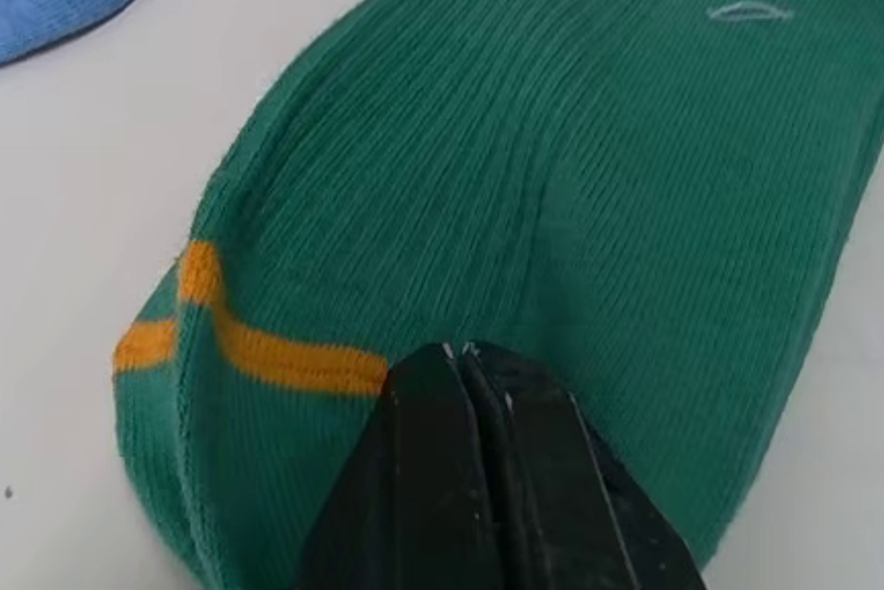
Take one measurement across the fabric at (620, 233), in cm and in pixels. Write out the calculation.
Actual size ≈ 7.9 cm
Endpoints: (296, 64), (811, 333)
Size in the image = √((811 − 296)² + (333 − 64)²) = 581 px
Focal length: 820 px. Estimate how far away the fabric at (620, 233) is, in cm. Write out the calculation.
Depth = focal length × actual size / size in the image = 820 × 7.9 / 581 = 11.1 cm
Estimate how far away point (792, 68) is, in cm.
12.8
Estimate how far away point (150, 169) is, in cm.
12.9
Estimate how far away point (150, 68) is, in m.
0.145
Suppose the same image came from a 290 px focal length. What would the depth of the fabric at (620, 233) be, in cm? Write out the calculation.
Depth = focal length × actual size / size in the image = 290 × 7.9 / 581 = 3.9 cm
